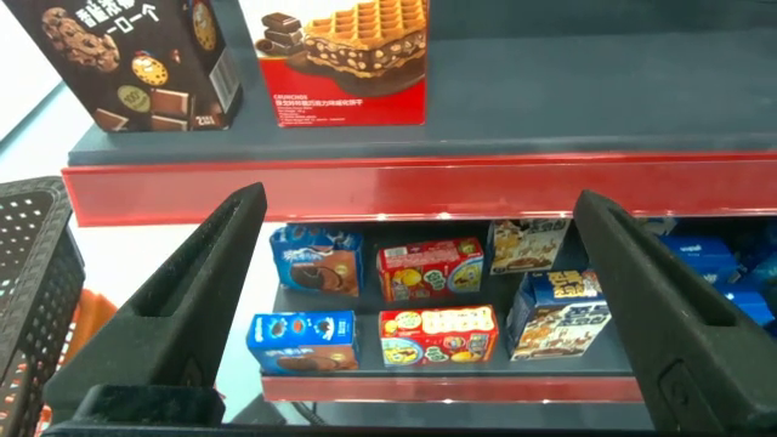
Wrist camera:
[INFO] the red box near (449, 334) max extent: 0.144 metres
